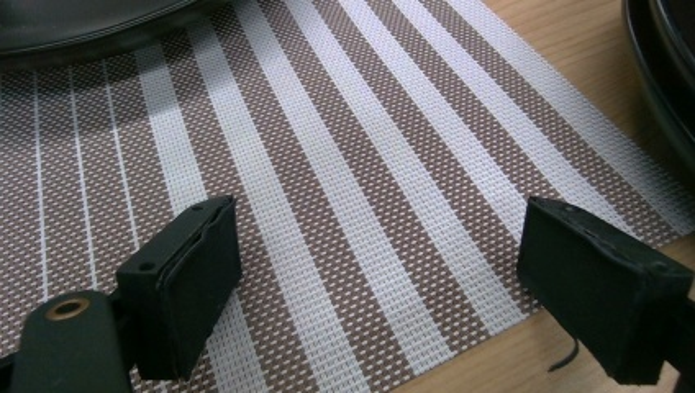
Of the mat seen at (345, 213) and pixel (327, 53), the camera is farther from pixel (327, 53).
The depth of pixel (449, 103) is 13 cm.
The mat seen at (345, 213) and pixel (449, 103) sit about 6 cm from each other.
Between pixel (340, 138) and pixel (233, 249), the one more in the foreground is pixel (233, 249).
Between pixel (535, 82) and pixel (597, 231), the one that lies farther from the camera is pixel (535, 82).
The image puts pixel (77, 71) at a depth of 14 cm.
The actual distance between pixel (77, 71) and pixel (327, 53) is close to 10 cm.
